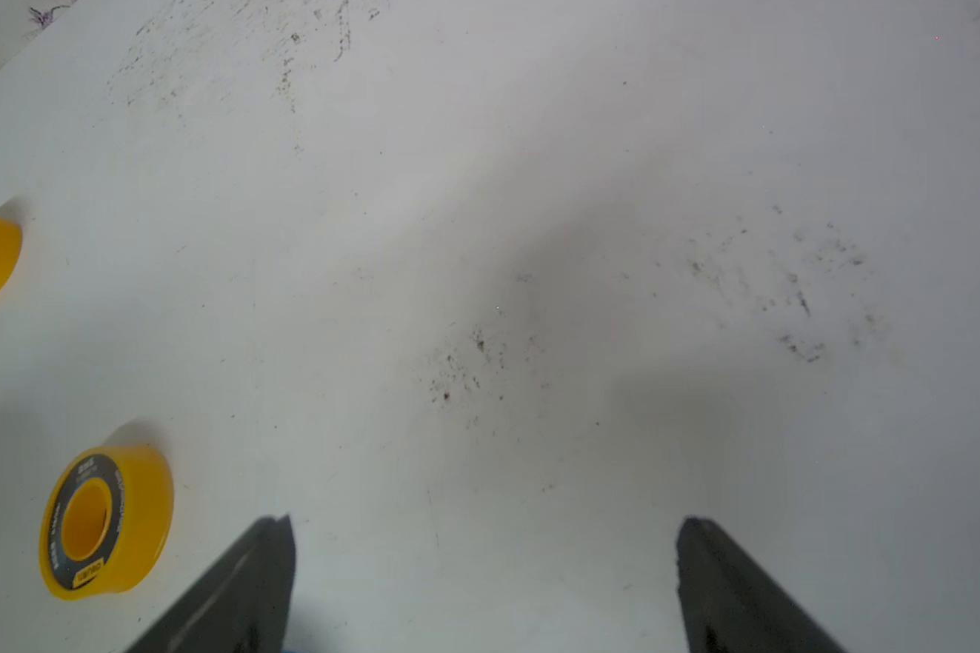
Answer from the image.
[request] Figure out the distance from the fingertips to the orange sealing tape spool near (110, 500).
(a) 114 mm
(b) 67 mm
(c) 40 mm
(d) 192 mm
[reply] (d)
